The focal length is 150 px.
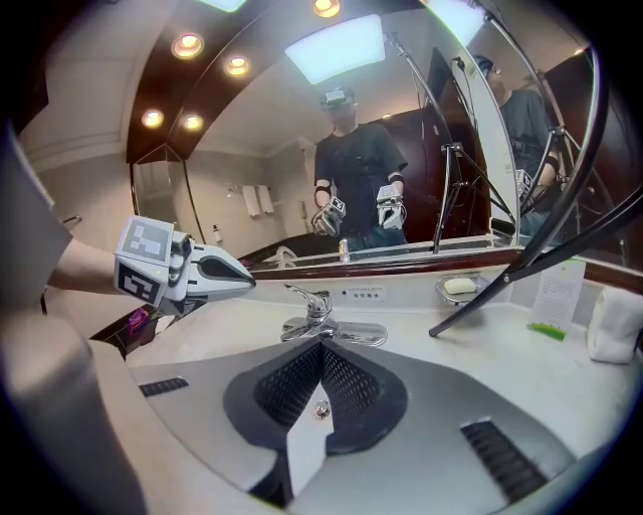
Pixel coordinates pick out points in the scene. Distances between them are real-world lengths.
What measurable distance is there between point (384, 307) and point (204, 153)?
1963 mm

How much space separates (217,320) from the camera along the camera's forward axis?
50.8 cm

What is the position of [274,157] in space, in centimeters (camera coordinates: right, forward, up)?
(-64.9, 176.2, 138.4)

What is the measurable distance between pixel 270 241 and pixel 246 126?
1379 mm

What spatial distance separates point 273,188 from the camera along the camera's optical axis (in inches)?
74.75

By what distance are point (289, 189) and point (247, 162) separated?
636mm

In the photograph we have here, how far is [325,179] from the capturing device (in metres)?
0.859

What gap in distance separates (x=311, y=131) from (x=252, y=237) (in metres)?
1.488

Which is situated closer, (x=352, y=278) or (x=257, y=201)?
(x=352, y=278)

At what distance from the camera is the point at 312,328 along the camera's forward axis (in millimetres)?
276

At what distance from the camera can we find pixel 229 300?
0.679 meters

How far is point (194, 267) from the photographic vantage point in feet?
0.574

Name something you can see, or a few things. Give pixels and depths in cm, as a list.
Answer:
- faucet (314, 318): 29.7 cm

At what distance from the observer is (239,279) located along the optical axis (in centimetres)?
22.4

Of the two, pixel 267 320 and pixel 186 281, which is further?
pixel 267 320

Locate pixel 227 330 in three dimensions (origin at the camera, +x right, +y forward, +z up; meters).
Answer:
(-0.319, 0.433, -0.233)

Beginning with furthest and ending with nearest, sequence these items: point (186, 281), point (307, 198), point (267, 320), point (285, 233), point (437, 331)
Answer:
point (285, 233) > point (307, 198) > point (267, 320) > point (437, 331) > point (186, 281)

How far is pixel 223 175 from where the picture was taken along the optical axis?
4.357 ft
